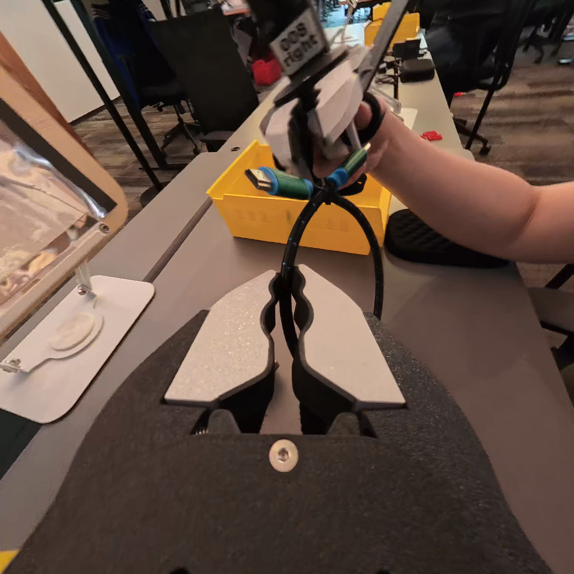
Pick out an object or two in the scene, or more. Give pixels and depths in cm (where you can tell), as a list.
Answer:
- white stand (77, 335): 36.3 cm
- grey table (450, 341): 30.3 cm
- short black HDMI cable (377, 264)
- yellow bin (310, 230)

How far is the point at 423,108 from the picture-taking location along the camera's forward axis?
0.851 meters

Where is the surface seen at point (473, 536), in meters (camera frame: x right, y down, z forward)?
(0.031, 0.041, 0.040)

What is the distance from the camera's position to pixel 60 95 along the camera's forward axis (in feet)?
11.941

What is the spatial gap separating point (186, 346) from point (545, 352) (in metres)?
0.397

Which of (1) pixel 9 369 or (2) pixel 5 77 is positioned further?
(1) pixel 9 369

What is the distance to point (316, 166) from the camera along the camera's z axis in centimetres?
22.8

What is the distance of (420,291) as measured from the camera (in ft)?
1.161

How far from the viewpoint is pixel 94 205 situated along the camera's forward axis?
310 mm

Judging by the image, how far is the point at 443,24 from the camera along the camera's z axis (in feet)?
4.654

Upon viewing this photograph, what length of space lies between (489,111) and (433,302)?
10.113ft

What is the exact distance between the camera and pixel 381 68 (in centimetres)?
113.4

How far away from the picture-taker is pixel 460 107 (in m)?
2.404

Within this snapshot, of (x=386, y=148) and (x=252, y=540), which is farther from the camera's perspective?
(x=386, y=148)

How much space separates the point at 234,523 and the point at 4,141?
399 millimetres

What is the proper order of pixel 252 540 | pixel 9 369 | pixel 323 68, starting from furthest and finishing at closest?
pixel 9 369 > pixel 323 68 > pixel 252 540

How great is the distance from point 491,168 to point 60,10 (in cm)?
602.7

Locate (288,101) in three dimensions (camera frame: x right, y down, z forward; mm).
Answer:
(2, -159, 207)
